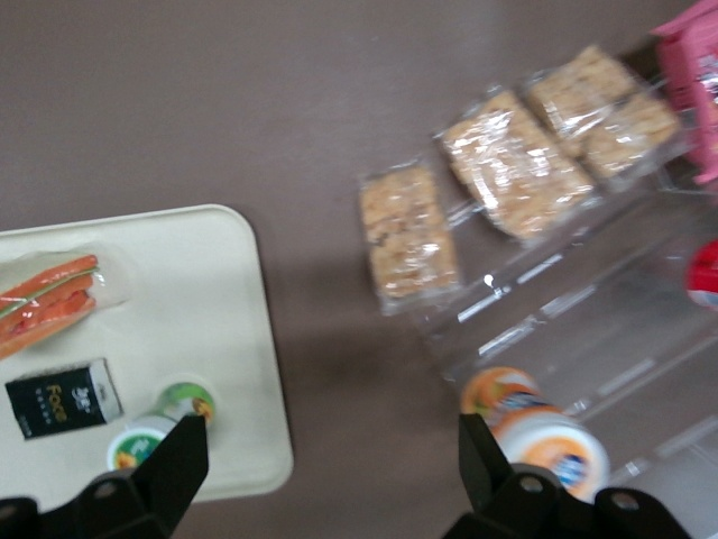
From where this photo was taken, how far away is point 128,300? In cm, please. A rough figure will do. About 38 centimetres.
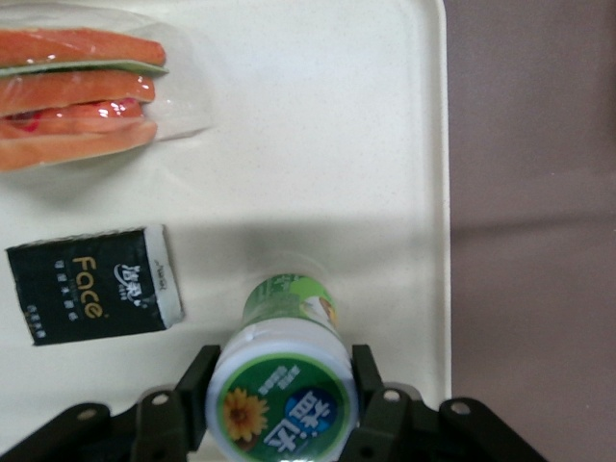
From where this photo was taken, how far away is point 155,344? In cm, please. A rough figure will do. About 22 centimetres.
